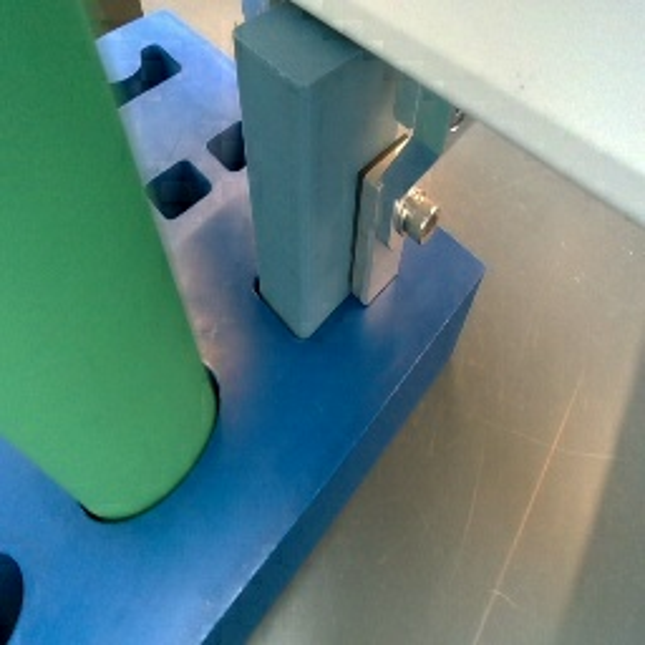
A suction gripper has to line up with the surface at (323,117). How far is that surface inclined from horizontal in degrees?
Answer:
approximately 89°
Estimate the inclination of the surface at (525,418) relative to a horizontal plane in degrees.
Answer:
approximately 0°
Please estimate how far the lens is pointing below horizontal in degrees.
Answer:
approximately 54°
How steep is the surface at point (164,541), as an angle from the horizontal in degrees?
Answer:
approximately 3°
